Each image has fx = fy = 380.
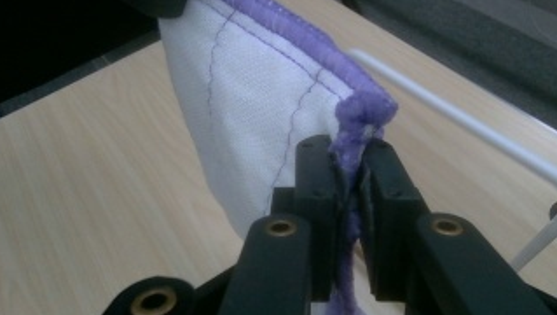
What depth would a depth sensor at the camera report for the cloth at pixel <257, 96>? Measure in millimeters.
120 mm.
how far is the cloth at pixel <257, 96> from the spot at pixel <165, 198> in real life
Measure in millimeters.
326 mm.
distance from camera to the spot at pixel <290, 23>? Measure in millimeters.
106 mm.
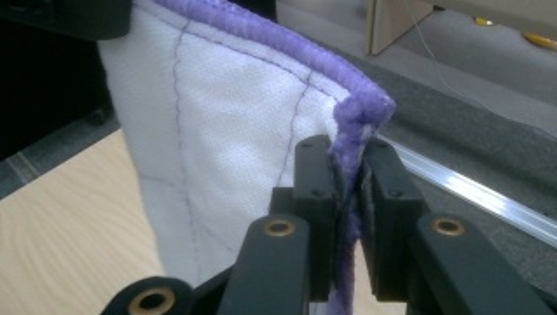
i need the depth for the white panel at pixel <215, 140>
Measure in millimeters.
136 mm.
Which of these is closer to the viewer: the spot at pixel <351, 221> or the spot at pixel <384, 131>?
The spot at pixel <351, 221>.
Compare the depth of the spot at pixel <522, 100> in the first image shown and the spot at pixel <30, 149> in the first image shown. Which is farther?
The spot at pixel <522, 100> in the first image shown.
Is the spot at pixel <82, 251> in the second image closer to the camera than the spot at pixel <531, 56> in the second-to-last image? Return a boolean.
True
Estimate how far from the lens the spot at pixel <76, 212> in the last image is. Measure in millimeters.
520 mm.
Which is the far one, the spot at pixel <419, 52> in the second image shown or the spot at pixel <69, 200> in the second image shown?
The spot at pixel <419, 52> in the second image shown.
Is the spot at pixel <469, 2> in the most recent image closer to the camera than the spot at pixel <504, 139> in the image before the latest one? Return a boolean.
False
